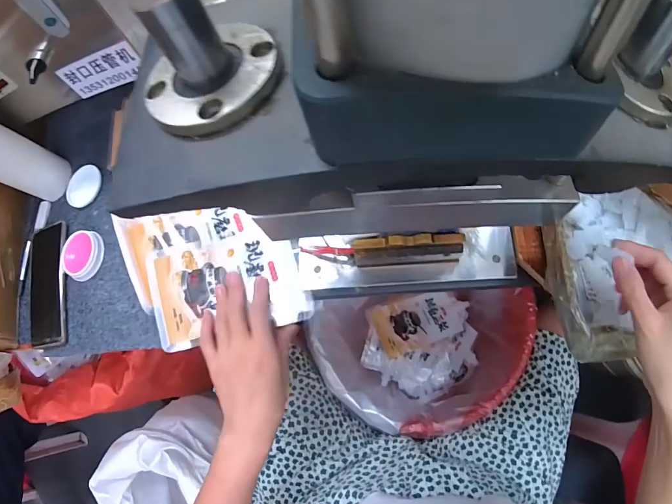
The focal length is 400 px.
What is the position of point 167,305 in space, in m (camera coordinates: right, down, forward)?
(-0.174, 0.051, 0.384)

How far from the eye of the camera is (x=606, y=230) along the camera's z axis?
319 millimetres

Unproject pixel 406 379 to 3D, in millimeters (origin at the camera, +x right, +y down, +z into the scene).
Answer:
(132, 233, 707)

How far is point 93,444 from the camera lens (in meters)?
1.051

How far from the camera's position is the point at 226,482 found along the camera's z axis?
29.9 centimetres

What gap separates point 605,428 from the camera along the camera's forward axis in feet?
1.980

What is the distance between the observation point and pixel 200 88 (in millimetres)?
128

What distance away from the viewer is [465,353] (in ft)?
2.215

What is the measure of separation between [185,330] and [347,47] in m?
0.356

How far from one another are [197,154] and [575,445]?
3.561ft

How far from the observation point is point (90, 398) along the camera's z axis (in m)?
0.533

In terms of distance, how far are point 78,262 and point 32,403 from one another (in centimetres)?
44.7

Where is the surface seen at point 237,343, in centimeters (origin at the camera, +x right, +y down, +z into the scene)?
(-9.1, 8.2, 35.3)

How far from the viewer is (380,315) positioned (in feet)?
2.273

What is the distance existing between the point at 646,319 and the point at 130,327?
1.573ft

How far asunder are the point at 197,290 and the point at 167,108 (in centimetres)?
29.0

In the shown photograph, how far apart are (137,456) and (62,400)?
0.621ft

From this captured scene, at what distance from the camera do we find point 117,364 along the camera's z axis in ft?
1.856
